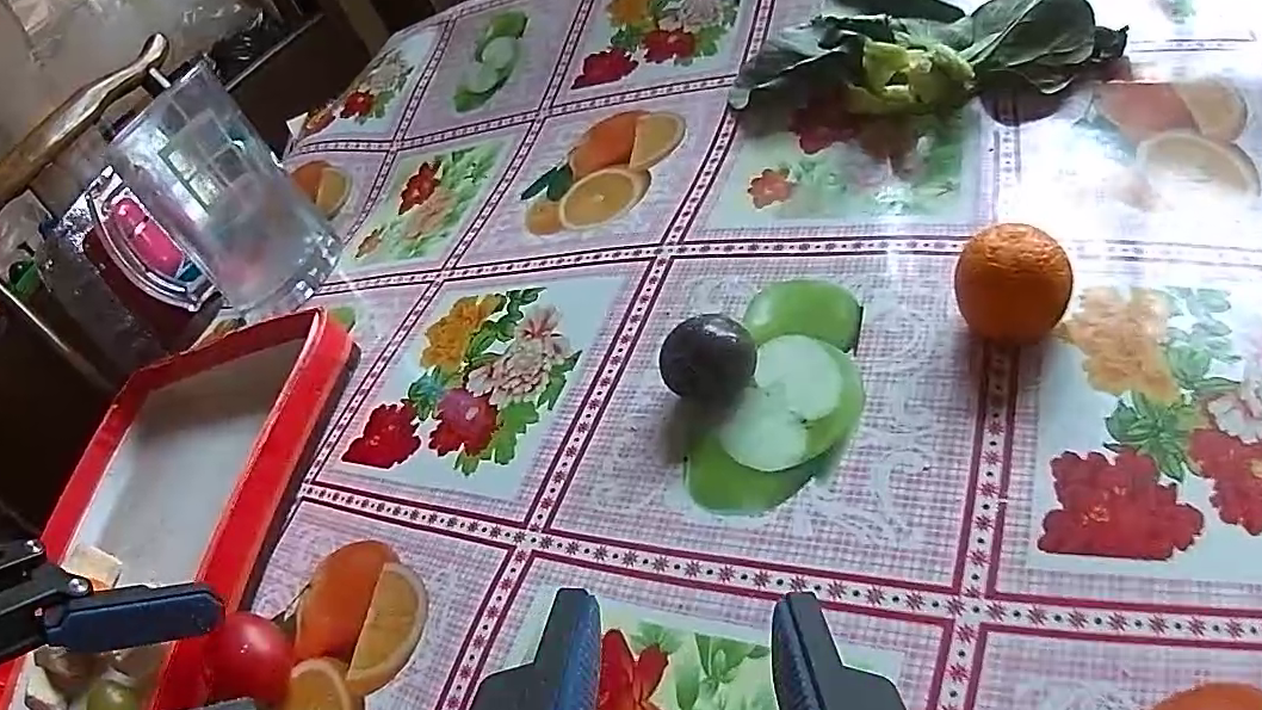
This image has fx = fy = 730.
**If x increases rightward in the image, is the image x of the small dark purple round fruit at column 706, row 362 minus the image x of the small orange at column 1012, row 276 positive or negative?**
negative

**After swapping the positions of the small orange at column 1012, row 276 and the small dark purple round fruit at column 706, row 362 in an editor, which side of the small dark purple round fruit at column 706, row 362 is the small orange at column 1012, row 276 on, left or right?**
left

